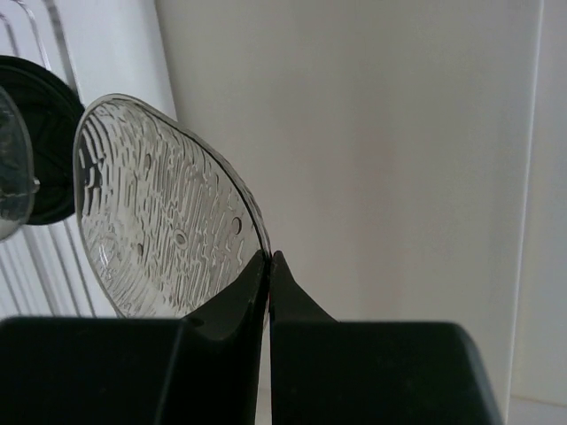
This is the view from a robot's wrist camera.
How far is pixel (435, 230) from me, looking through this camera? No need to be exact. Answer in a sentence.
In this image, the depth of pixel (435, 230) is roughly 0.53 m.
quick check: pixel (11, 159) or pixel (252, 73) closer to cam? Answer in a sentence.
Weighing pixel (11, 159) against pixel (252, 73) for camera distance, the nearer is pixel (11, 159).
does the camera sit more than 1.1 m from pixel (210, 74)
No
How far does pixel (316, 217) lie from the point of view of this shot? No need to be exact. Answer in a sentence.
The estimated depth of pixel (316, 217) from the camera is 0.60 m.
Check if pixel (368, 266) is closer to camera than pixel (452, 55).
No
